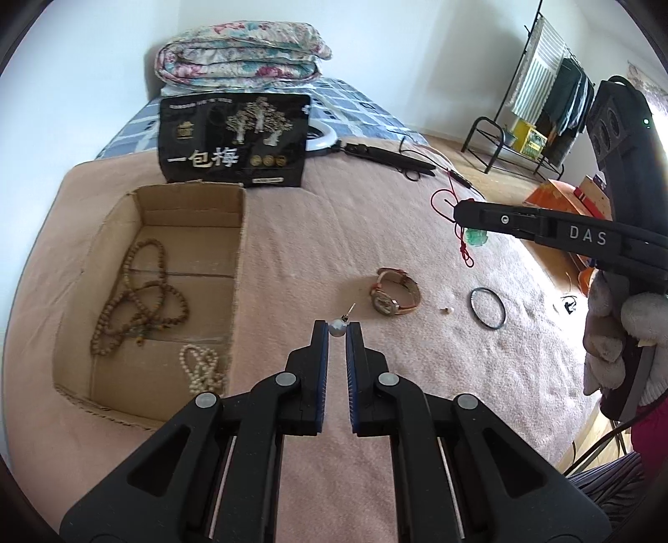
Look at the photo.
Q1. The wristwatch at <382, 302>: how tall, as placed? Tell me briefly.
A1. The wristwatch at <382, 302> rises 1.9 centimetres from the bed.

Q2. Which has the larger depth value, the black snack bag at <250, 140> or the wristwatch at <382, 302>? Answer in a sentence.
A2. Comparing the black snack bag at <250, 140> with the wristwatch at <382, 302>, the object at greater depth is the black snack bag.

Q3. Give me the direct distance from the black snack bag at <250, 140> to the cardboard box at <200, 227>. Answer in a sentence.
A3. The vector from the black snack bag at <250, 140> to the cardboard box at <200, 227> has a length of 14.9 centimetres.

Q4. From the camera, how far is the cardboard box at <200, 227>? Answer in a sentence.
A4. In camera coordinates, the cardboard box at <200, 227> has a depth of 30.3 centimetres.

